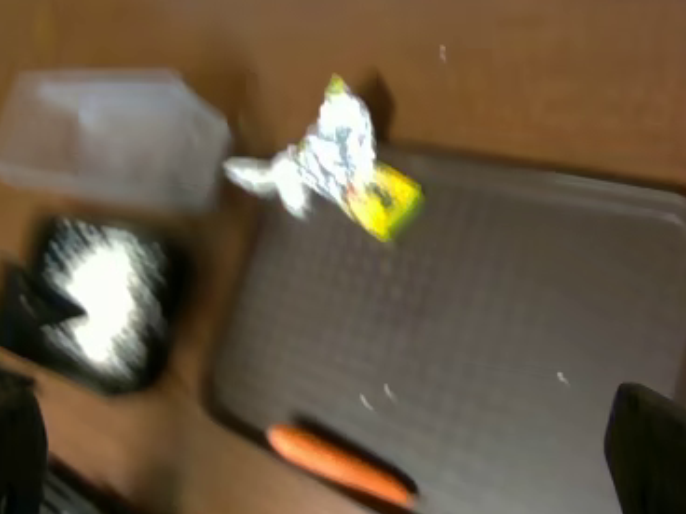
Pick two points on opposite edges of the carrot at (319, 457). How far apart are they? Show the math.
True span: about 14.0 cm
Endpoints: (269, 432), (413, 503)
Span in the image = sqrt((413 - 269)^2 + (503 - 432)^2) = 161 px
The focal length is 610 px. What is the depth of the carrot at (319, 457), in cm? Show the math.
Depth = focal length * true span / span in the image = 610 * 14.0 / 161 = 53.0 cm
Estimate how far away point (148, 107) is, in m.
0.734
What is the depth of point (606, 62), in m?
0.492
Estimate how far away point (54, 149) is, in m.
0.810
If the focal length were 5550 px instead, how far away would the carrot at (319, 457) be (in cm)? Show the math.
Depth = focal length * true span / span in the image = 5550 * 14.0 / 161 = 482.6 cm
